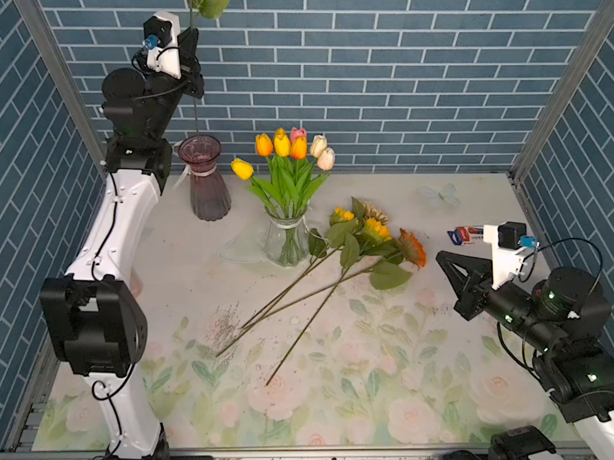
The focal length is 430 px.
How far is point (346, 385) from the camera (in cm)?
86.3
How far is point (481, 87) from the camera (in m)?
1.062
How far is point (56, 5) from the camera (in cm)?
89.9
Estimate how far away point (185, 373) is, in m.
0.876
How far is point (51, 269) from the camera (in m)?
0.984
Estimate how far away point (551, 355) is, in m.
0.529
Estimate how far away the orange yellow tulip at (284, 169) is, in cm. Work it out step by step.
Actual size ≈ 18.2 cm
Opposite edges: (281, 127), (287, 211)
Size in pixels = √((287 − 281)² + (211 − 127)²) = 84 px
Distance = focal length × actual size / size in pixels = 430 × 18.2 / 84 = 93.2 cm
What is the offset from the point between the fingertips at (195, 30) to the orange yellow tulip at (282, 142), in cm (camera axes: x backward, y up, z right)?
-14.4, -16.3, 14.0
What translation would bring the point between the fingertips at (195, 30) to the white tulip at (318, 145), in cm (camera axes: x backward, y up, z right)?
-15.2, -16.8, 21.1
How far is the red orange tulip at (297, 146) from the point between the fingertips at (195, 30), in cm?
27.5
